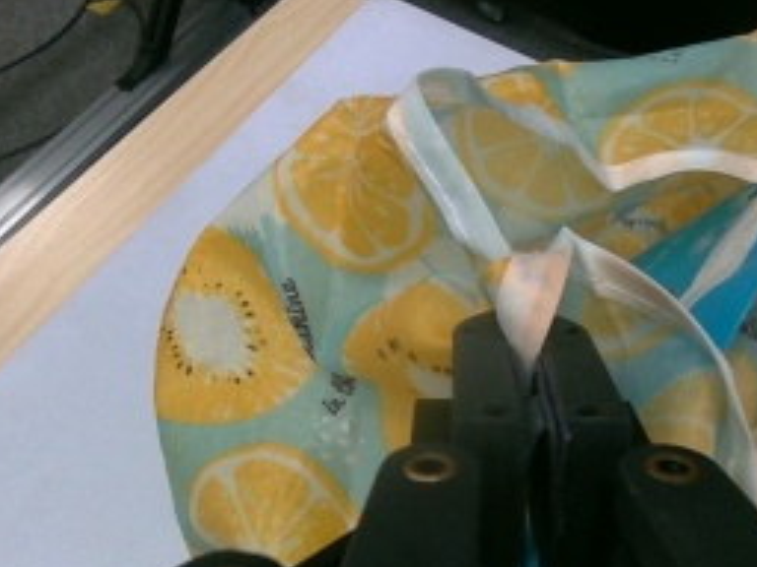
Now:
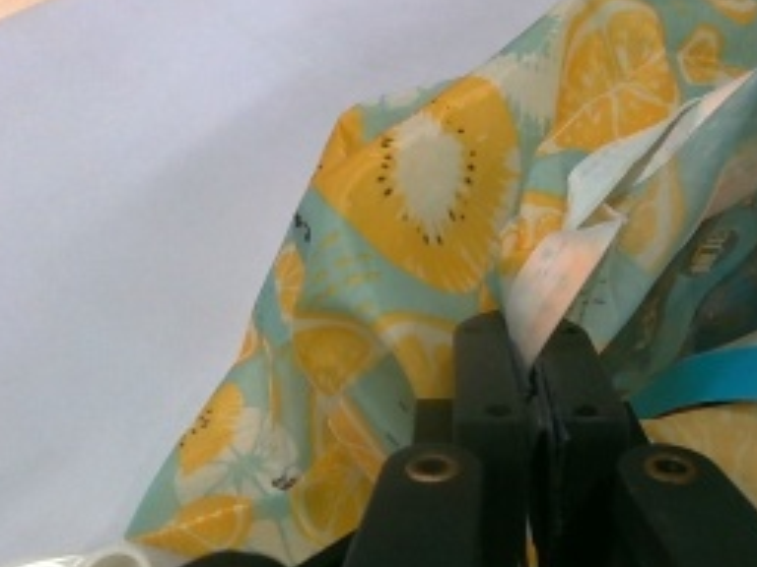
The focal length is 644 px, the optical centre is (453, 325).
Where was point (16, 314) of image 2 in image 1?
[102, 533]
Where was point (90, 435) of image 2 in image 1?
out of view
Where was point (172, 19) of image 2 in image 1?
[158, 274]
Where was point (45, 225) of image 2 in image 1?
[107, 464]
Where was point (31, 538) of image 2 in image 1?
out of view
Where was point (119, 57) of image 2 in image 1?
[128, 319]
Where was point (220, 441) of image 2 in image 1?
out of view
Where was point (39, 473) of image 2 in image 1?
out of view
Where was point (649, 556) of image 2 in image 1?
on the gripper
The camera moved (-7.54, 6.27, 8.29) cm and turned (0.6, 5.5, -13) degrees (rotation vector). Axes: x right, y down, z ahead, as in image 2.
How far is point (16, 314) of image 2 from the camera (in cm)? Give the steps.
Match in image 1: (102, 533)
Lens distortion: small
With the camera's turn undone = (102, 533) rotated by (-0.6, -5.5, 13) degrees = (-26, 457)
Shift in y = 457 - 314 = 143 px
Pixels from centre = 457 - 325 = 132 px
Depth = (focal length × move down - pixels from centre × move ahead) / shift = (644 × 6.27 - 132 × 8.29) / 143 = (4037.88 - 1094.28) / 143 = 2943.6 / 143 = 20.6 cm
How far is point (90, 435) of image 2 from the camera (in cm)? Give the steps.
Match in image 1: out of view, so can't triangulate
Estimated depth ≈ 19.5 cm
